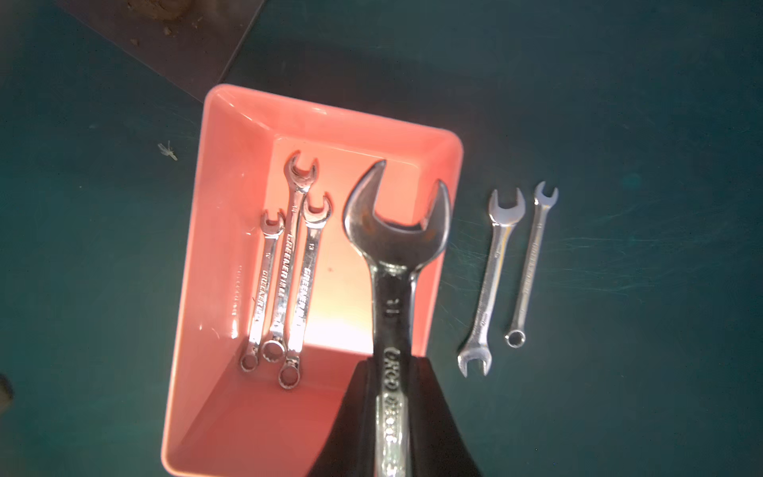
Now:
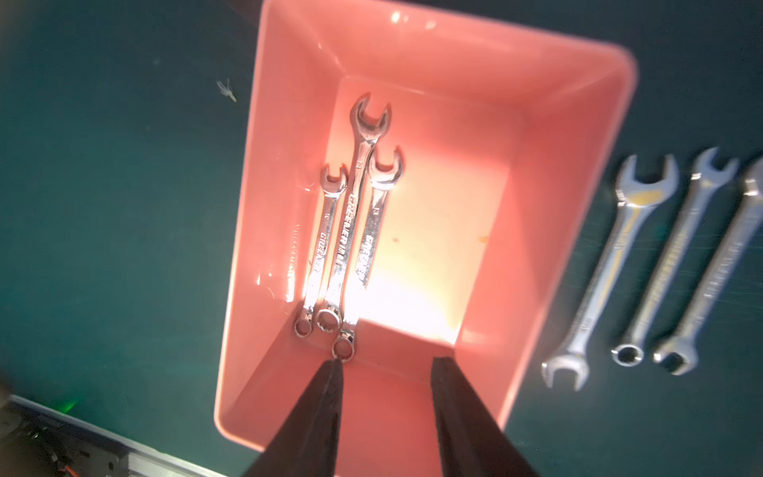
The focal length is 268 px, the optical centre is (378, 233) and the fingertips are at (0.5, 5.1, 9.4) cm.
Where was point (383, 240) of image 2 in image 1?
[319, 271]
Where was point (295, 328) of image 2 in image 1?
[242, 363]
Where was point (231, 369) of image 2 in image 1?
[177, 412]
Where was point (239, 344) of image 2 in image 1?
[186, 387]
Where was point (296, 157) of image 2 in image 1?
[237, 207]
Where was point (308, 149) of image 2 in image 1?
[248, 199]
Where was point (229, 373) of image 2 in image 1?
[176, 417]
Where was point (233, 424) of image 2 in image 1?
[182, 462]
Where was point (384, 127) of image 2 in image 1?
[313, 177]
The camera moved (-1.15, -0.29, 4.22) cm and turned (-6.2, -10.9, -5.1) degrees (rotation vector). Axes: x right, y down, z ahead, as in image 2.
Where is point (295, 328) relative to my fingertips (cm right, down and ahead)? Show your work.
Match in image 1: (242, 363)
Lens distortion: small, but non-square pixels can throw off triangulation
Depth ≈ 23.2 cm
Right of the camera ≈ -7.2 cm
Down from the camera ≈ 7.6 cm
From the fingertips = (right, down, depth) - fingertips = (-7.2, 7.6, 23.2) - (0.5, 5.1, 9.4) = (-7.7, 2.5, 13.8) cm
Is that point where the fingertips would close? no
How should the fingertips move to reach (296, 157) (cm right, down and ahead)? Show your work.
Match in image 1: (237, 207)
Lens distortion: small, but non-square pixels can throw off triangulation
Depth ≈ 17.0 cm
Right of the camera ≈ -5.2 cm
Down from the camera ≈ -4.5 cm
From the fingertips = (right, down, depth) - fingertips = (-5.2, -4.5, 17.0) - (0.5, 5.1, 9.4) = (-5.7, -9.6, 7.6) cm
Is that point where the fingertips would close? no
